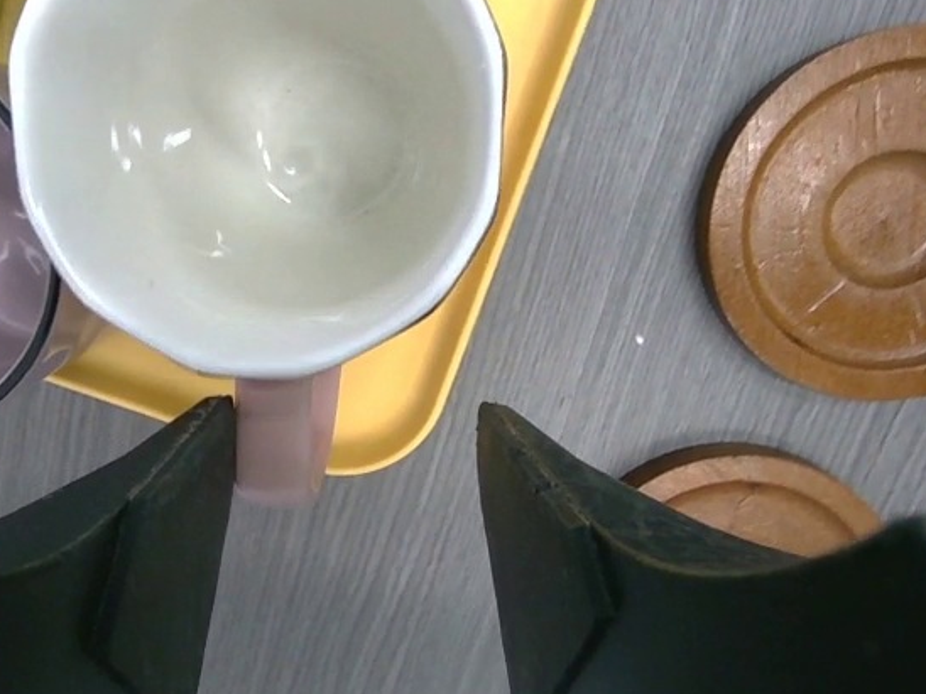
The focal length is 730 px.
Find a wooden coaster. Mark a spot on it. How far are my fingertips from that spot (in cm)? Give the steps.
Where the fingertips would meet: at (353, 416), depth ≈ 14.9 cm
Wooden coaster: at (891, 222), depth ≈ 21.6 cm
Forward = object depth − fingertip depth = 21.6 − 14.9 = 6.7 cm
Right of the fingertips ≈ 16.0 cm
Down from the fingertips ≈ -5.0 cm
Distance = √(forward² + right² + down²) = √(6.7² + 16.0² + (-5.0)²) = 18.1 cm
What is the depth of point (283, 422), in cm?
14.8
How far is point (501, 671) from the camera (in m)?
0.267
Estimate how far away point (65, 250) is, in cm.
10.8
